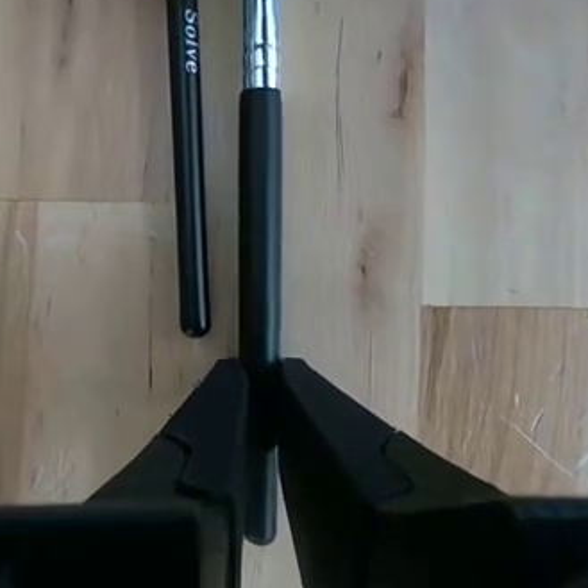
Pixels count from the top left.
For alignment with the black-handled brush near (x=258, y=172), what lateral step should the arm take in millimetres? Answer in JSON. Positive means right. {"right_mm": -3}
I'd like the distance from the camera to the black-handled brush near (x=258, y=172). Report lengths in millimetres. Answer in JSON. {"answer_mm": 90}
